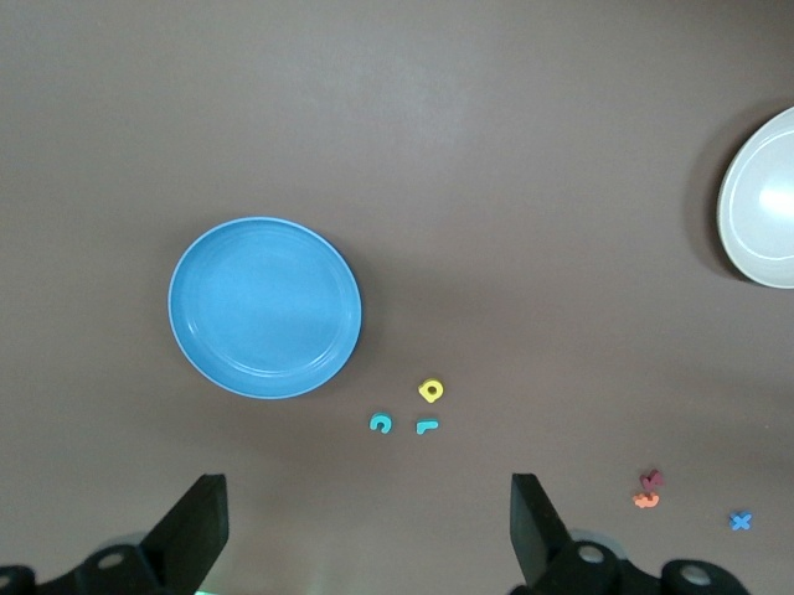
The blue plate is how far from the camera?
A) 227mm B) 342mm C) 515mm D) 777mm
=> C
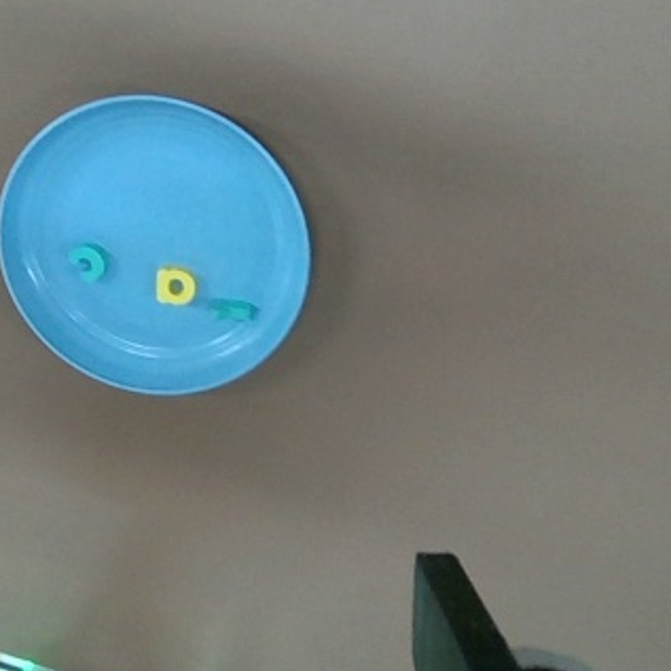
The blue plate is how far from the camera?
A) 335mm B) 1238mm C) 800mm D) 517mm
=> D
